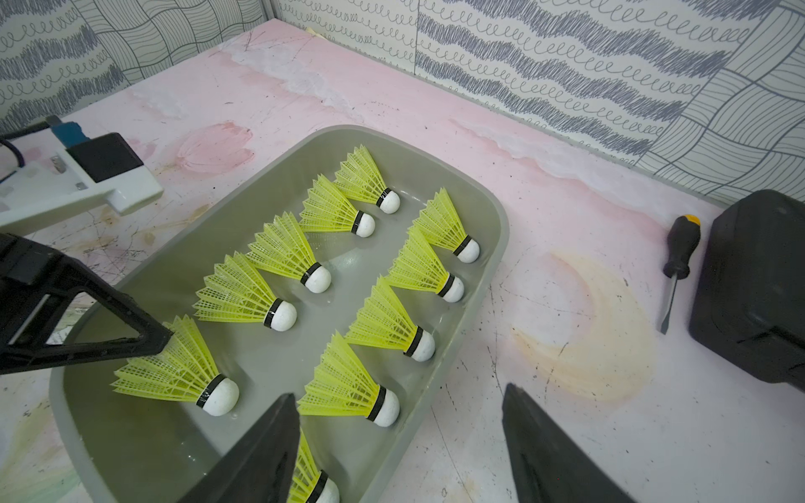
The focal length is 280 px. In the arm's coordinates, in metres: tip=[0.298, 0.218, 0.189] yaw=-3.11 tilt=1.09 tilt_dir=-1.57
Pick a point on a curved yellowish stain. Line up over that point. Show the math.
Curved yellowish stain: pixel (582, 348)
Spot straight below the gripper: (389, 439)
Error right in the picture ≈ 0.188 m
Error up in the picture ≈ 0.073 m
Picture right, in the arm's axes = (cos(yaw), sin(yaw)) = (cos(-3.11), sin(-3.11)) = (-1.000, -0.032)
Picture up, in the arm's axes = (-sin(yaw), cos(yaw)) = (0.032, -1.000)
Move = error right × picture right + error up × picture up = 0.188 × (-1.000, -0.032) + 0.073 × (0.032, -1.000) = (-0.186, -0.079) m
Goal = tip + move = (0.298, 0.218) + (-0.186, -0.079) = (0.112, 0.139) m
Length of the move = √((-0.186)² + (-0.079)²) = 0.202 m
Lined up before moving (within 0.02 m)? 0.202 ≥ 0.02, so no
